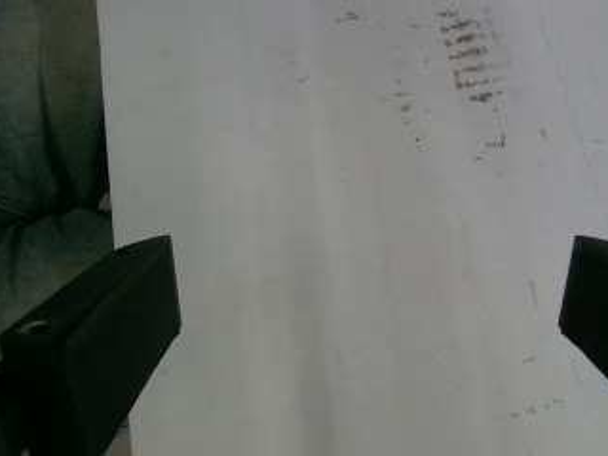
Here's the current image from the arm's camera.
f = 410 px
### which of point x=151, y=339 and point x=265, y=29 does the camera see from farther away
point x=265, y=29

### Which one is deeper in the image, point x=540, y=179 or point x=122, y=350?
point x=540, y=179

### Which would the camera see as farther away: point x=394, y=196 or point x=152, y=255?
point x=394, y=196

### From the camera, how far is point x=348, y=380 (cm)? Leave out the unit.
22.6

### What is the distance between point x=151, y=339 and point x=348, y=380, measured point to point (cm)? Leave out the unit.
16.4

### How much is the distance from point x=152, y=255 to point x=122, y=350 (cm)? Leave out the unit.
1.9

